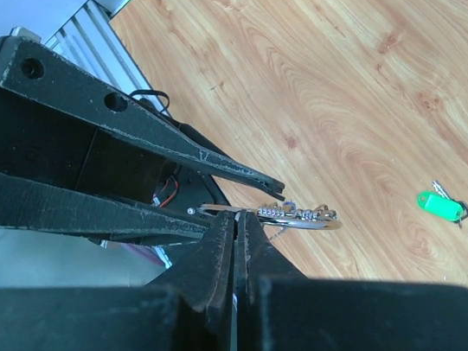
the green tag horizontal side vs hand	right
